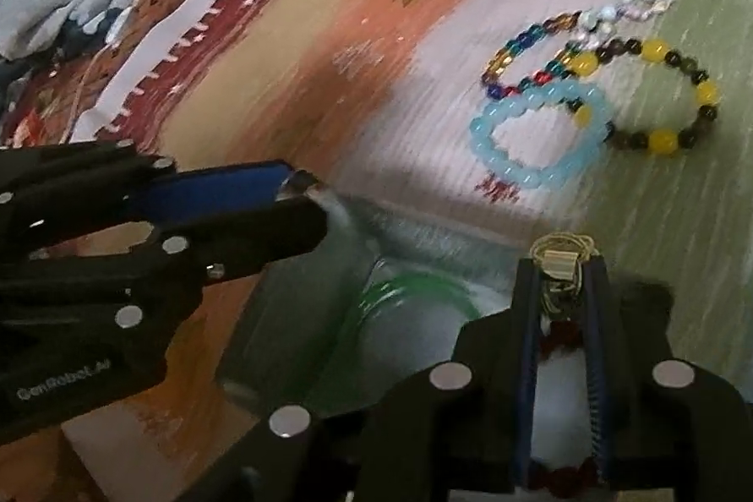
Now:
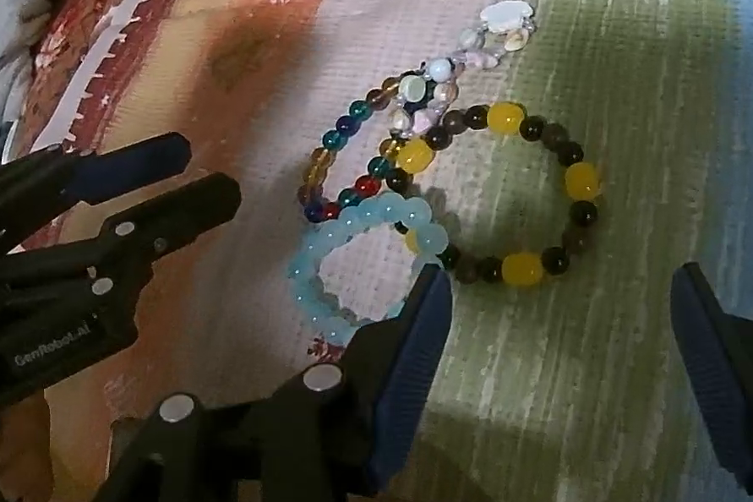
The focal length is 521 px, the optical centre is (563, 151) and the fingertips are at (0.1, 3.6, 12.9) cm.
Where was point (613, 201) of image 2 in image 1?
[725, 110]
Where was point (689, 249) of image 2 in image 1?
out of view
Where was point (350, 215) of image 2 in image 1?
[532, 93]
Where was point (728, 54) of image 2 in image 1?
out of view
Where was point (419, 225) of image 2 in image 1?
[593, 101]
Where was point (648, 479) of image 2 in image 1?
[744, 294]
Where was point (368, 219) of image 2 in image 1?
[549, 95]
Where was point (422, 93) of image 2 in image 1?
[594, 24]
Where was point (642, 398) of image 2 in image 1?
[743, 233]
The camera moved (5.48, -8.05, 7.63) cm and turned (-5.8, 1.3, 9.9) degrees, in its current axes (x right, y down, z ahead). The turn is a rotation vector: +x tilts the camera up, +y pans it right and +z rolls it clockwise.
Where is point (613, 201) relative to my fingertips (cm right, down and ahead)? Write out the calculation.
Same point in image 1: (725, 110)
Lens distortion: small
Without the rotation = (725, 110) rotated by (5.8, -1.3, -9.9) degrees = (701, 30)
Shift in y = 30 - 201 = -171 px
Pixels from centre = 30 - 151 = -121 px
Depth = (focal length * move down - pixels from centre * move ahead) / shift = (521 * (-8.05) - (-121) * 7.63) / (-171) = (-4194.05 - (-923.23)) / (-171) = -3270.82 / (-171) = 19.1 cm
Right of the camera = (x - centre x) * depth / focal length = (613 - 563) * 19.1 / 521 = 1.8 cm
Down from the camera = (y - centre y) * depth / focal length = (201 - 151) * 19.1 / 521 = 1.8 cm
Offset = (right, down, depth) - fingertips = (1.8, 1.8, 19.1) - (0.1, 3.6, 12.9) = (1.7, -1.8, 6.2) cm
Would closing now pinch that exact spot? no
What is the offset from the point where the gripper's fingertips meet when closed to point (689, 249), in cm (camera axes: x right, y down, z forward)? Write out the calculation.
Same point in image 1: out of view, so can't triangulate
Depth ~ 17.3 cm
Right of the camera ~ 4.3 cm
Down from the camera ~ 3.4 cm
Offset = (right, down, depth) - fingertips = (4.3, 3.4, 17.3) - (0.1, 3.6, 12.9) = (4.2, -0.2, 4.4) cm
Would closing now pinch that exact spot? no
